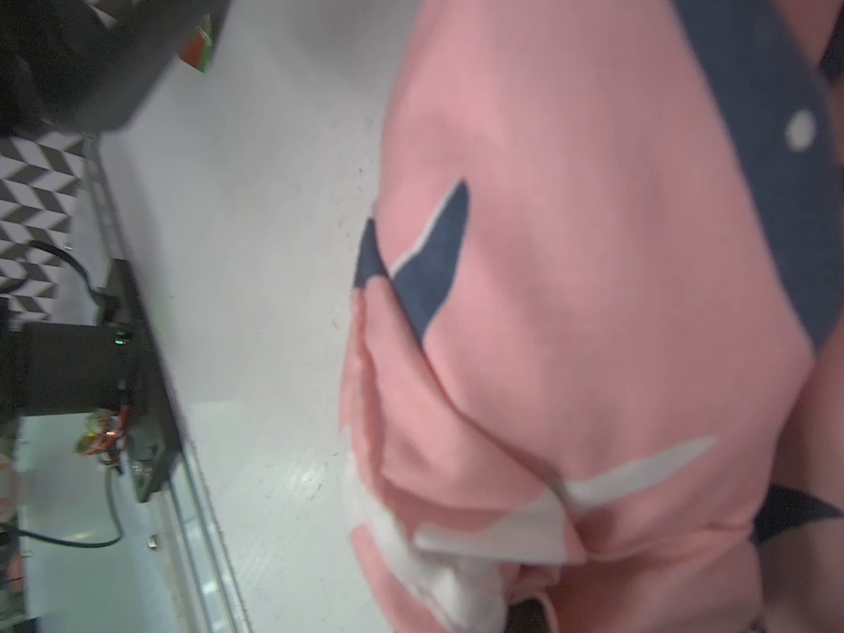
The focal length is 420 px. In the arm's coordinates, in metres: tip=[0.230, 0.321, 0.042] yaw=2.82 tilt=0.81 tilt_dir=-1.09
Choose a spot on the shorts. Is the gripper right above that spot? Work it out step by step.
Shorts: at (589, 273)
Spot straight below the gripper: (530, 512)
Offset right in the image: about 0.039 m
Offset up in the image: about 0.056 m
Image right, in the arm's axes = (cos(yaw), sin(yaw)) = (cos(2.82), sin(2.82)) = (-0.949, 0.316)
Image up, in the arm's axes = (-sin(yaw), cos(yaw)) = (-0.316, -0.949)
Move = offset right * image right + offset up * image up = 0.039 * (-0.949, 0.316) + 0.056 * (-0.316, -0.949) = (-0.055, -0.041) m
Target = tip + move = (0.230, 0.321) + (-0.055, -0.041) = (0.175, 0.280) m
Distance to move = sqrt((-0.055)^2 + (-0.041)^2) = 0.069 m
Lined up (within 0.02 m)? 0.069 >= 0.02, so no
